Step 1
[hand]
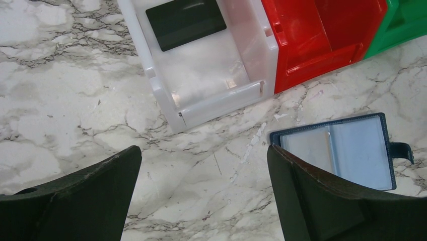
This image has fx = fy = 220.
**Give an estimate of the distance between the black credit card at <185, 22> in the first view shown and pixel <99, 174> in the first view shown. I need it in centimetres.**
22.1

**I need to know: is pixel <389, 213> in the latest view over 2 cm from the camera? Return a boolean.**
true

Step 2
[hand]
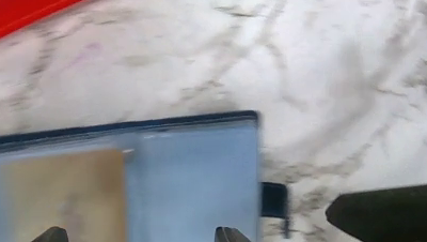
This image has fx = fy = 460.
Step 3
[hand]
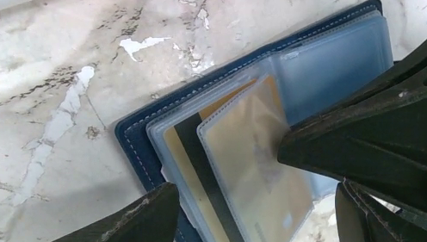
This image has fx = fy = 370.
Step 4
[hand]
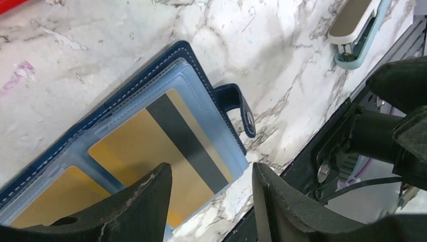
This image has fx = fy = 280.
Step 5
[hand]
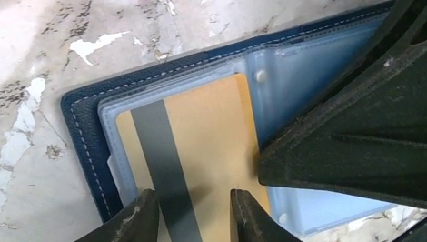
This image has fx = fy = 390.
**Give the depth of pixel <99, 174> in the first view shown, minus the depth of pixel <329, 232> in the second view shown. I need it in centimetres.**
-23.2

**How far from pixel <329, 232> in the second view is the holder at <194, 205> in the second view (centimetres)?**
12.8

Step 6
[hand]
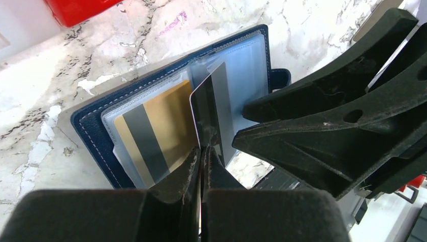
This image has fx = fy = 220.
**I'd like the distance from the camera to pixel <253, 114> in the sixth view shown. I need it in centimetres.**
18.7

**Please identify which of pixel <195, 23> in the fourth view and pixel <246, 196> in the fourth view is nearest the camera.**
pixel <195, 23> in the fourth view

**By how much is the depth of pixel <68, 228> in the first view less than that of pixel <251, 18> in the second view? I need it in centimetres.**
19.4

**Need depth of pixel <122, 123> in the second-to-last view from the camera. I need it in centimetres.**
14.4

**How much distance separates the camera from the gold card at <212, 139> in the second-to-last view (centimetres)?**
16.0

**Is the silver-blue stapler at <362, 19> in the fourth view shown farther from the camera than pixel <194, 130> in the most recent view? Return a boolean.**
true

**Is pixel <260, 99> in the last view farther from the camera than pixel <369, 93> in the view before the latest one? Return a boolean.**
true

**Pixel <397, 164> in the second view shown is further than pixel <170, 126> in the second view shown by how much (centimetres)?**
12.5

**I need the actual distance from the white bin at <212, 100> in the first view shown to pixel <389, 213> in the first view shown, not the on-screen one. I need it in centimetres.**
18.4

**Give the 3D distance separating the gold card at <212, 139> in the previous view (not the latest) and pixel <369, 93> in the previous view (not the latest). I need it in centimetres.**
6.2

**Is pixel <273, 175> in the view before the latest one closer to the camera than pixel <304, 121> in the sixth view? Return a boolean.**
false

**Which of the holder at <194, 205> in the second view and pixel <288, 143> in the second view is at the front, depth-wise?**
holder at <194, 205> in the second view

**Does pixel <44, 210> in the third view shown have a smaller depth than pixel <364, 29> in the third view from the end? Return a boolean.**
true

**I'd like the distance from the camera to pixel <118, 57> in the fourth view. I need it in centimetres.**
14.6

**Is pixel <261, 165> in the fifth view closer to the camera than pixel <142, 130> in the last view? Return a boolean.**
false

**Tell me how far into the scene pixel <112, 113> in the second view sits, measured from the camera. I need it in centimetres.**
22.5

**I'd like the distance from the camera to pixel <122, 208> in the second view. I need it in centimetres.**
22.1

